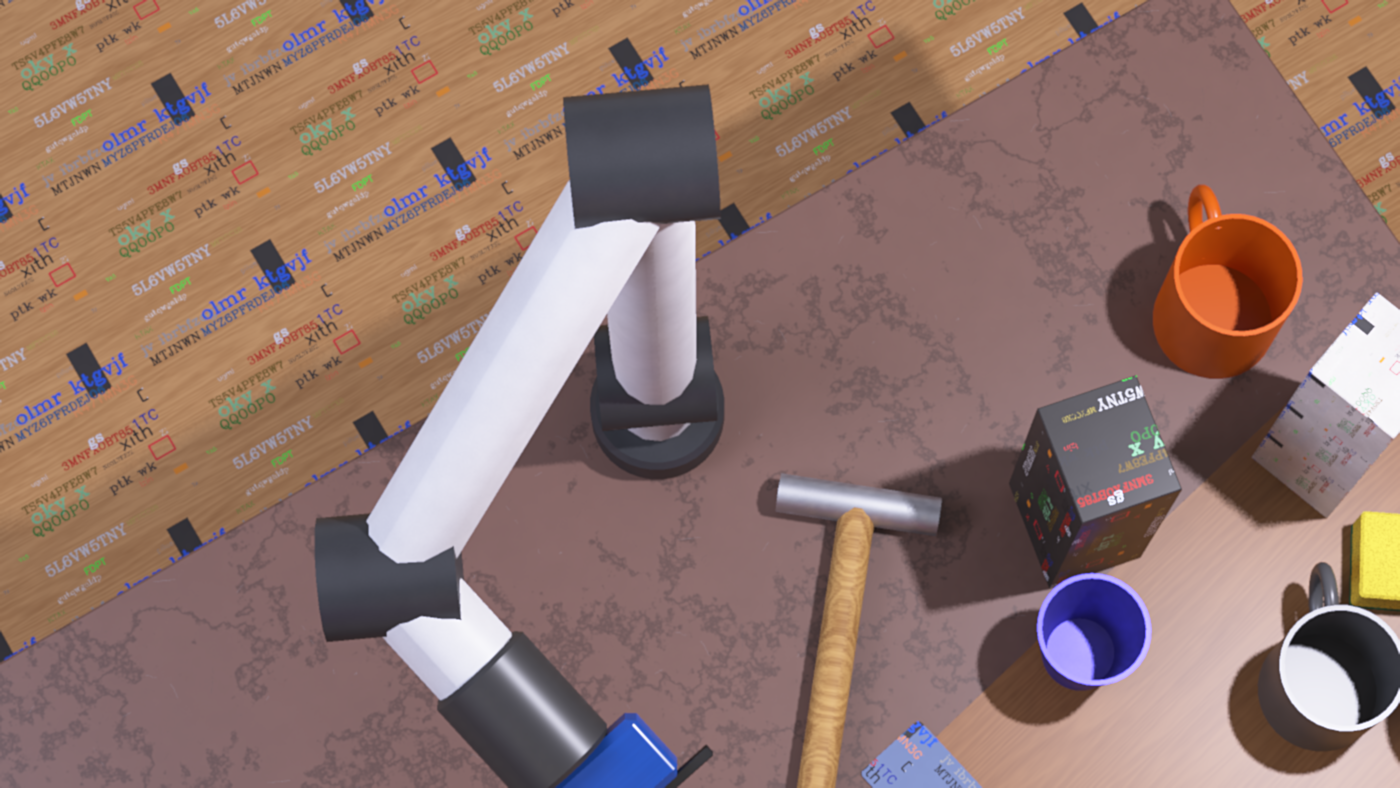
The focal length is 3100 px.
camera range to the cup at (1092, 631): 2.1 metres.
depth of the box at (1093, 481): 1.9 metres.
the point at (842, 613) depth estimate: 2.1 metres.
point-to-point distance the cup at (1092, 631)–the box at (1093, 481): 0.2 metres.
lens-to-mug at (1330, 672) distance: 2.1 metres.
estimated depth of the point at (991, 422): 2.1 metres.
